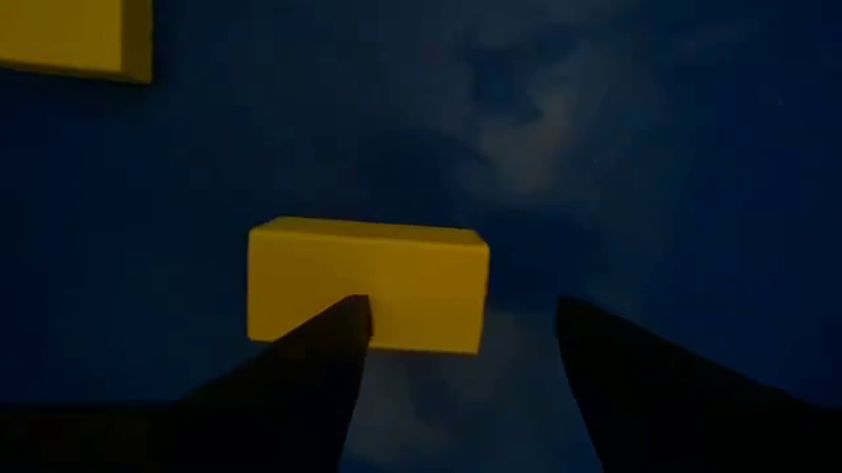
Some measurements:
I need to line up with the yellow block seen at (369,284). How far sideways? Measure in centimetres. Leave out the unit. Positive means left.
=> 2.4
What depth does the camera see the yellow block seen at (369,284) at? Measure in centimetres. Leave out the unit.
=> 11.1
